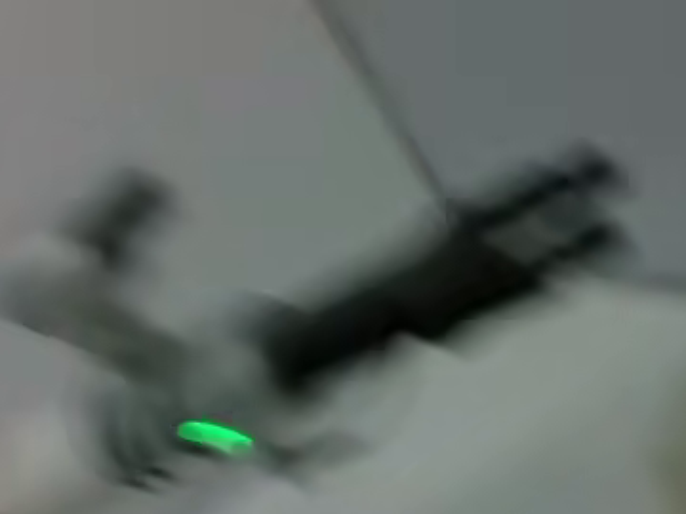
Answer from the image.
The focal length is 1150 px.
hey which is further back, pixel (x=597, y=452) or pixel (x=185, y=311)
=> pixel (x=185, y=311)
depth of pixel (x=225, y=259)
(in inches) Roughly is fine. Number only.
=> 37
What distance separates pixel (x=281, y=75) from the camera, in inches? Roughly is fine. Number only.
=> 37
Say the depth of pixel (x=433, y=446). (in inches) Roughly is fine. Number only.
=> 36
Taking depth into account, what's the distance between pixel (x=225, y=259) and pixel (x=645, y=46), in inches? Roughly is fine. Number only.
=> 15
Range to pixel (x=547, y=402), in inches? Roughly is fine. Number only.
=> 34
